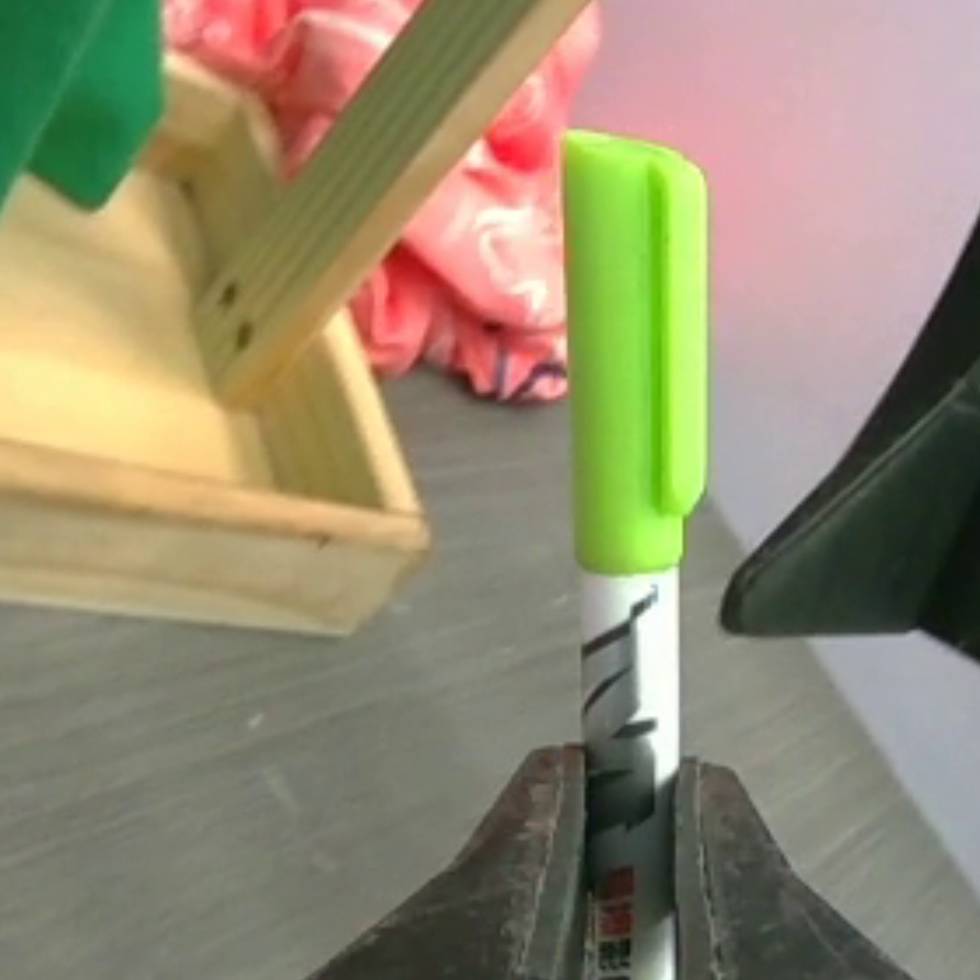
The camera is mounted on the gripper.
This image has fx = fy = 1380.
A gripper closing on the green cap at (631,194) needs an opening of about 0.013 meters.
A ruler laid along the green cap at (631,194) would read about 0.040 meters.
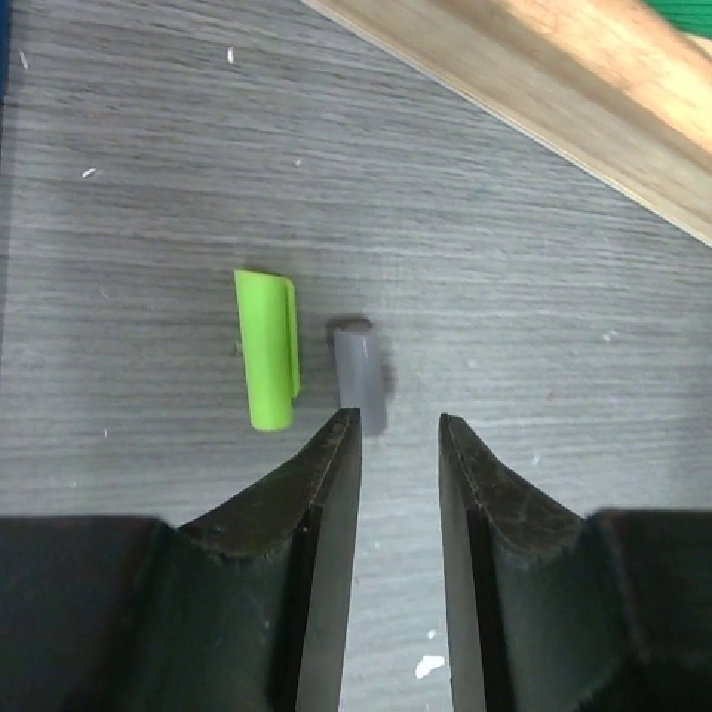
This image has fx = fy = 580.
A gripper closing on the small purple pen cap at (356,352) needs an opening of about 0.012 meters.
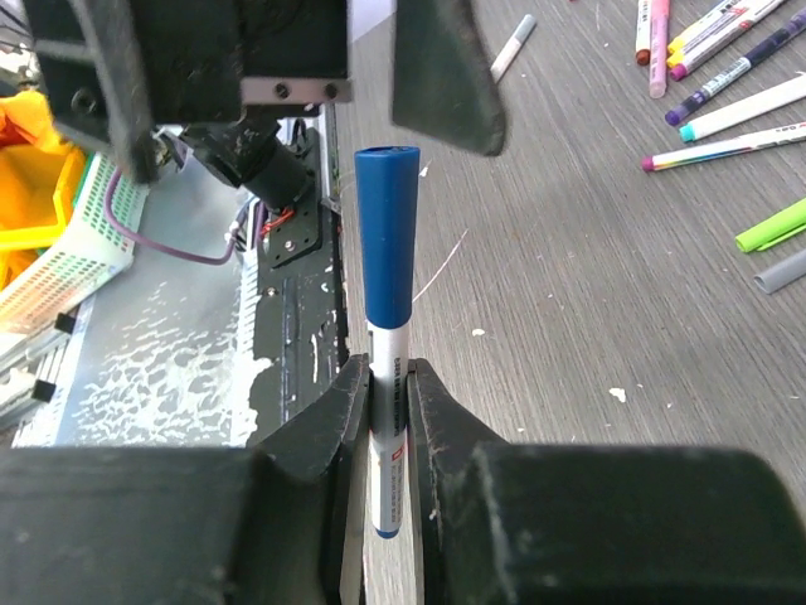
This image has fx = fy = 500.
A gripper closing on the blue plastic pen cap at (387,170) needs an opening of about 0.011 meters.
